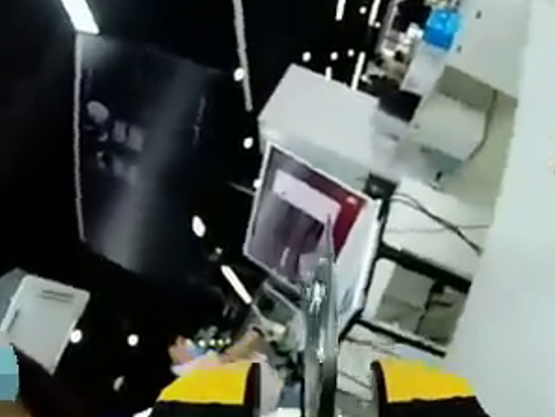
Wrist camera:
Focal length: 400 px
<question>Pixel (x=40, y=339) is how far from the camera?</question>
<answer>241.1 cm.</answer>
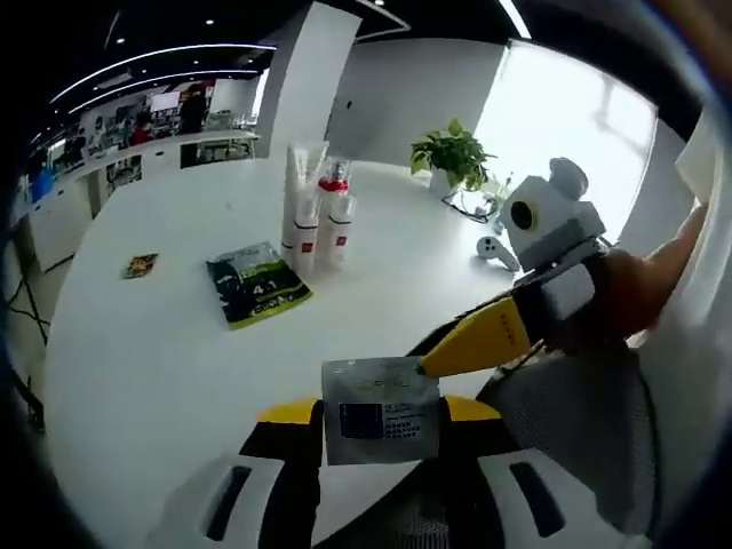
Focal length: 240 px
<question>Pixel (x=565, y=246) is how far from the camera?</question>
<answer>12.4 cm.</answer>
